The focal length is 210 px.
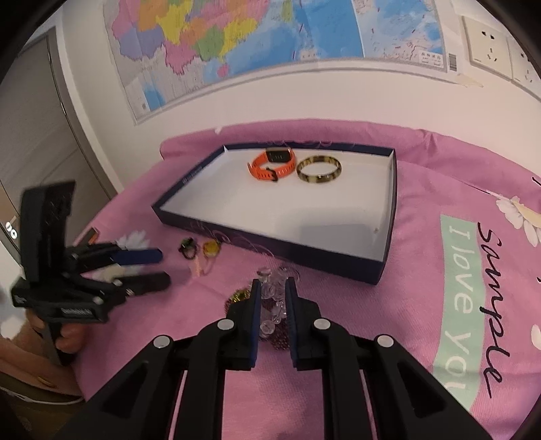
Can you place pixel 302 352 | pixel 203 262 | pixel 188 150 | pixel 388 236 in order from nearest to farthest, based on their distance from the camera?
pixel 302 352, pixel 388 236, pixel 203 262, pixel 188 150

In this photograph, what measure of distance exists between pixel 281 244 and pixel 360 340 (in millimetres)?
109

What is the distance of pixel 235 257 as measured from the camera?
205mm

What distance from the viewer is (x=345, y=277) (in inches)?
6.29

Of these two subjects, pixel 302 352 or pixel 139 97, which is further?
pixel 139 97

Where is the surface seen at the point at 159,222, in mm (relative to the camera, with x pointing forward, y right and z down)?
(290, -175, -18)

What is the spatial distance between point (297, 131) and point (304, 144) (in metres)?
0.08

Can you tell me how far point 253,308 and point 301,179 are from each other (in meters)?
0.21

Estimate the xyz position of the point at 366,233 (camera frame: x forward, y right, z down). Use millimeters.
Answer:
(184, 91, -1)

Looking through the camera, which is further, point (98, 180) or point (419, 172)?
point (98, 180)

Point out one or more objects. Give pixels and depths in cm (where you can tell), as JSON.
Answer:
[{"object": "pink bedspread", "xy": [422, 270], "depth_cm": 14.2}, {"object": "gold-green pendant", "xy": [241, 295]}]

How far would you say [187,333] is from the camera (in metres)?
0.15

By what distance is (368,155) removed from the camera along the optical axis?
248mm

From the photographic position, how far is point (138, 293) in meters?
0.14

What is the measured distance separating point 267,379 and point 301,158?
28.1 cm

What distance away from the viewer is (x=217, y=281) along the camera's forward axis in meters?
0.19

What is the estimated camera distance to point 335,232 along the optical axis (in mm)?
194

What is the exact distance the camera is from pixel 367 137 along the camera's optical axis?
28.4 centimetres
